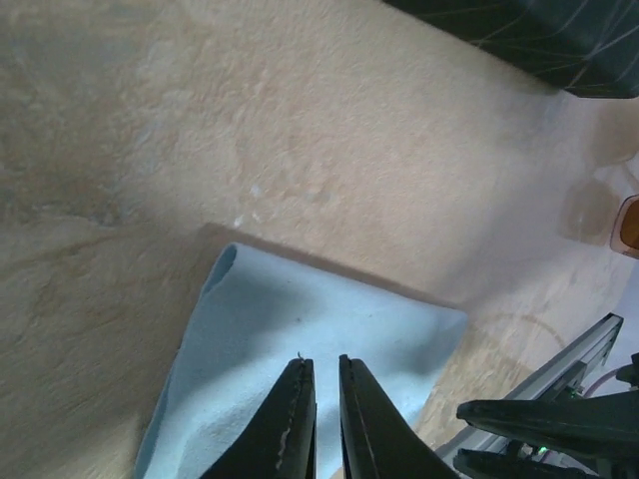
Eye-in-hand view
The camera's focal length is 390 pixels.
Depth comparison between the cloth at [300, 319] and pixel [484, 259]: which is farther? Pixel [484, 259].
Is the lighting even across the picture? No, the lighting is uneven, with soft shadows and a brighter patch towards the right of the surface.
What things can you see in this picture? A light-blue cloth, a dark box-like object, part of an amber-coloured item, some metal and black hardware, and dark gripper fingers on a tan mottled surface.
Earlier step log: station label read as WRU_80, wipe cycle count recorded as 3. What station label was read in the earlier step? The station label was read as WRU_80.
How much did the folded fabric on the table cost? Can't tell from the photo.
